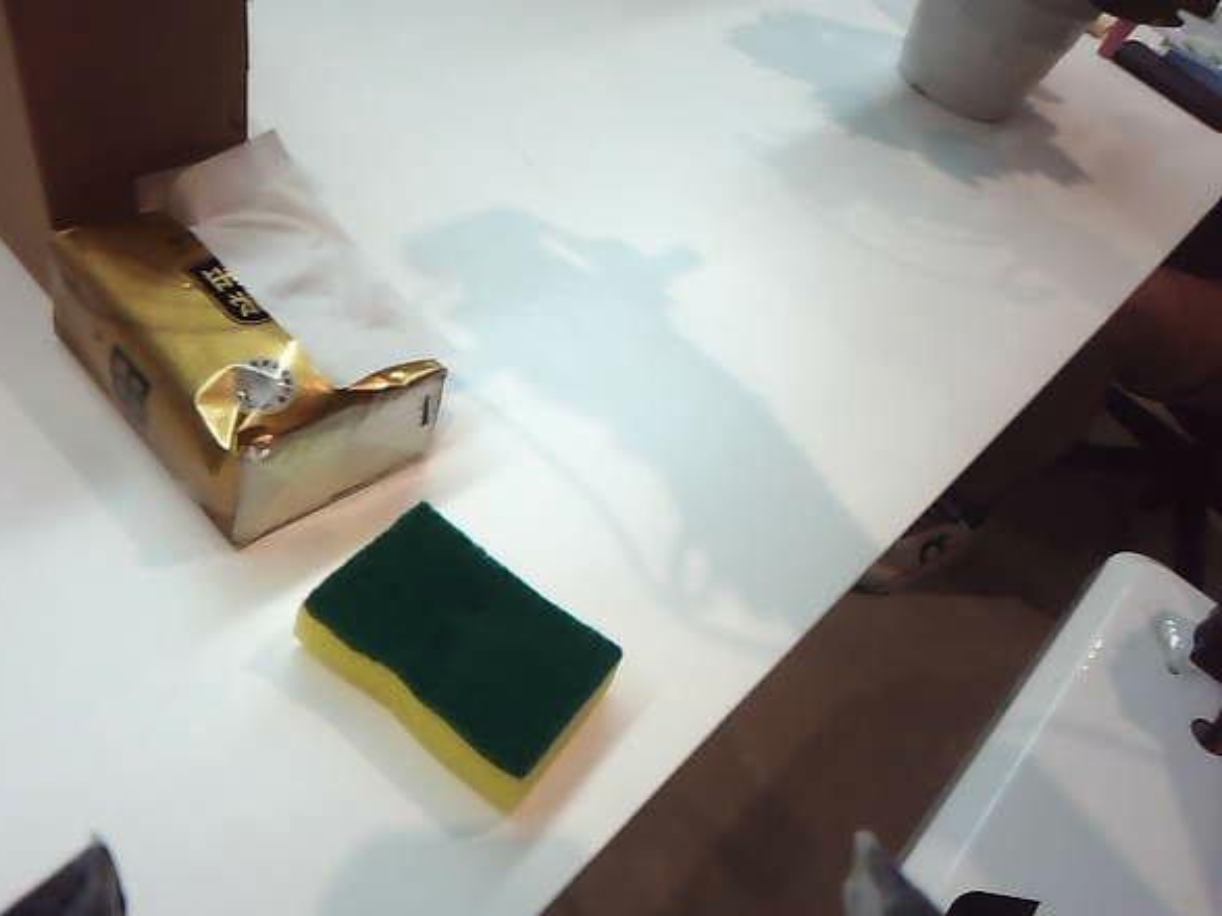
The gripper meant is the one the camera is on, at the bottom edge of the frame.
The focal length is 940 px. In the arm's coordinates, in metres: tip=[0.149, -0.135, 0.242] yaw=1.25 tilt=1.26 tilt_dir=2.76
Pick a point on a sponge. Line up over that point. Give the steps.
Sponge: at (479, 665)
Going straight down, the gripper lands: below the image
Offset right in the image ≈ 0.015 m
Offset up in the image ≈ 0.152 m
Image right, in the arm's axes = (cos(yaw), sin(yaw)) = (cos(1.25), sin(1.25)) = (0.315, 0.949)
Image up, in the arm's axes = (-sin(yaw), cos(yaw)) = (-0.949, 0.315)
Move = offset right * image right + offset up * image up = 0.015 * (0.315, 0.949) + 0.152 * (-0.949, 0.315) = (-0.140, 0.062) m
New position = tip + move = (0.149, -0.135) + (-0.140, 0.062) = (0.009, -0.073) m
Length of the move = sqrt((-0.140)^2 + 0.062^2) = 0.153 m
Lined up to begin with (within 0.02 m)? 0.153 >= 0.02, so no
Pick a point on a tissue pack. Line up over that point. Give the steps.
Tissue pack: at (207, 375)
Going straight down, the gripper lands: below the image
Offset right in the image ≈ -0.100 m
Offset up in the image ≈ 0.234 m
Image right, in the arm's axes = (cos(yaw), sin(yaw)) = (cos(1.25), sin(1.25)) = (0.315, 0.949)
Image up, in the arm's axes = (-sin(yaw), cos(yaw)) = (-0.949, 0.315)
Move = offset right * image right + offset up * image up = -0.100 * (0.315, 0.949) + 0.234 * (-0.949, 0.315) = (-0.254, -0.021) m
New position = tip + move = (0.149, -0.135) + (-0.254, -0.021) = (-0.105, -0.156) m
Length of the move = sqrt((-0.254)^2 + (-0.021)^2) = 0.255 m
Lined up to begin with (within 0.02 m)? 0.255 >= 0.02, so no
